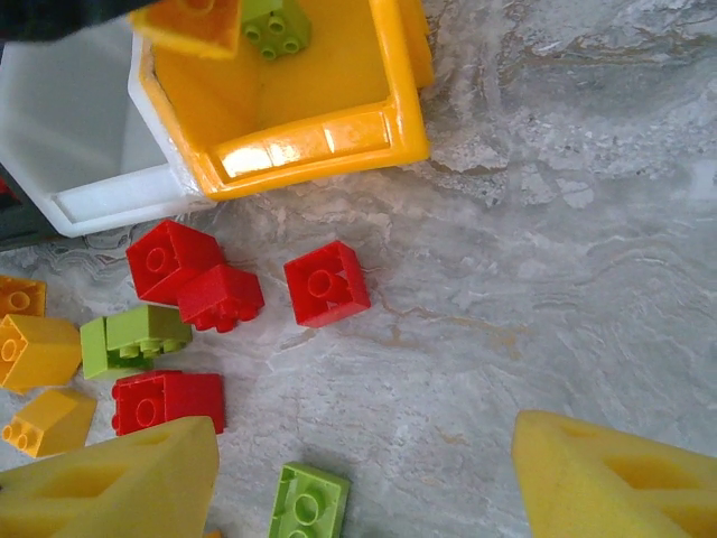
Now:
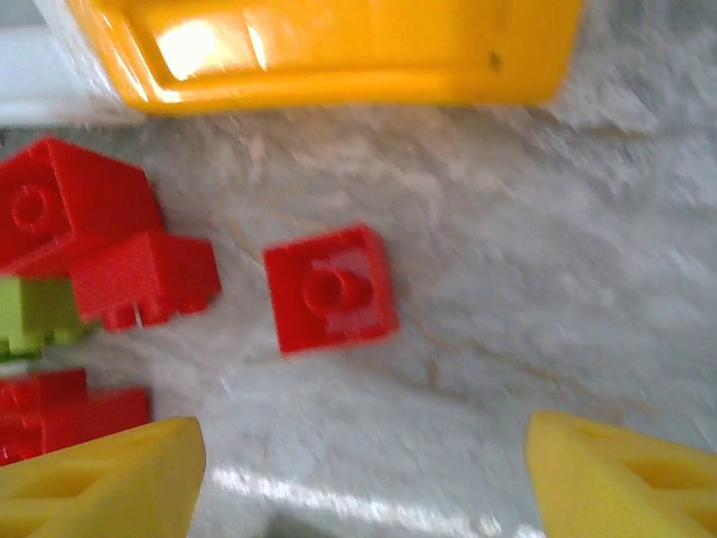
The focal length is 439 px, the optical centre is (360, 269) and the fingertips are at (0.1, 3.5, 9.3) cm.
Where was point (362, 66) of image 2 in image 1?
[326, 157]
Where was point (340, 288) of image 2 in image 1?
[328, 281]
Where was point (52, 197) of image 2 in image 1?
[168, 251]
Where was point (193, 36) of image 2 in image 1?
[240, 156]
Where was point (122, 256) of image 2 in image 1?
[206, 279]
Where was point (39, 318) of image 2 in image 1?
[158, 330]
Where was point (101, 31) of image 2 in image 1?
[194, 161]
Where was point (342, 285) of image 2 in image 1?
[329, 278]
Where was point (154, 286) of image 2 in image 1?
[223, 296]
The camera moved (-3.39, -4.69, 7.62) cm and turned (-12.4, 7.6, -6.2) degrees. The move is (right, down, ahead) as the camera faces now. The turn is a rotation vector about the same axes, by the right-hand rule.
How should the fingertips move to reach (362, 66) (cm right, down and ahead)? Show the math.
Same point in image 1: (326, 157)
Lens distortion: small
With the camera's turn undone = (326, 157) rotated by (12.4, -7.6, 6.2) degrees = (280, 38)
Shift in x = 280 - 362 = -82 px
Pixels from centre = 280 - 360 = -80 px
Depth = (focal length · move right - pixels from centre · move ahead) / shift = (439 · (-3.39) - (-80) · 7.62) / (-82) = (-1488.21 - (-609.6)) / (-82) = -878.61 / (-82) = 10.7 cm
Right of the camera = (x - centre x) · depth / focal length = (362 - 360) · 10.7 / 439 = 0.0 cm
Down from the camera = (y - centre y) · depth / focal length = (66 - 269) · 10.7 / 439 = -4.9 cm
Offset = (right, down, depth) - fingertips = (0.0, -4.9, 10.7) - (0.1, 3.5, 9.3) = (-0.1, -8.4, 1.4) cm
If I closed now, would that point be between the fingertips? no
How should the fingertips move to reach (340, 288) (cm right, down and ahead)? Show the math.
Same point in image 1: (328, 281)
Lens distortion: small
With the camera's turn undone = (328, 281) rotated by (12.4, -7.6, 6.2) degrees = (271, 177)
Shift in y = 177 - 288 = -111 px
Pixels from centre = 177 - 269 = -92 px
Depth = (focal length · move down - pixels from centre · move ahead) / shift = (439 · (-4.69) - (-92) · 7.62) / (-111) = (-2058.91 - (-701.04)) / (-111) = -1357.87 / (-111) = 12.2 cm
Right of the camera = (x - centre x) · depth / focal length = (340 - 360) · 12.2 / 439 = -0.6 cm
Down from the camera = (y - centre y) · depth / focal length = (288 - 269) · 12.2 / 439 = 0.5 cm
Offset = (right, down, depth) - fingertips = (-0.6, 0.5, 12.2) - (0.1, 3.5, 9.3) = (-0.7, -3.0, 2.9) cm
If I closed now, would that point be between the fingertips? no
